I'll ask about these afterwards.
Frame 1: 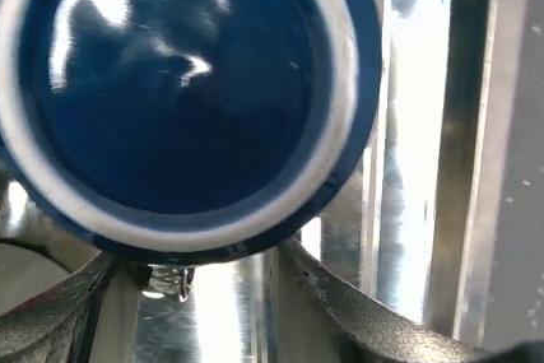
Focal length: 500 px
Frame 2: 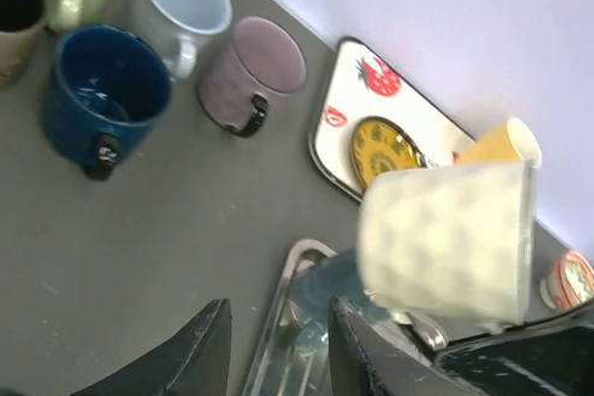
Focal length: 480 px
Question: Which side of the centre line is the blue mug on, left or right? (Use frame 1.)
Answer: Left.

